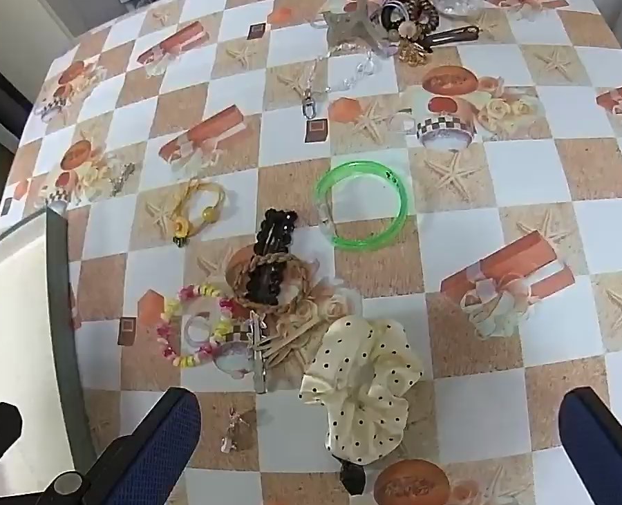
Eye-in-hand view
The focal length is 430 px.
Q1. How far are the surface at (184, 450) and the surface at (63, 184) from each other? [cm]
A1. 45.3 cm.

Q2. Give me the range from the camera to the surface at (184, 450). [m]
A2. 0.097 m.

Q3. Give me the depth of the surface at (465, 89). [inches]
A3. 14.1 in.

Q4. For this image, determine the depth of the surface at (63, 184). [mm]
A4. 443 mm.

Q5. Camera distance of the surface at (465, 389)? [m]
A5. 0.273 m.

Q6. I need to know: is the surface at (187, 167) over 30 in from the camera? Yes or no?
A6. No.

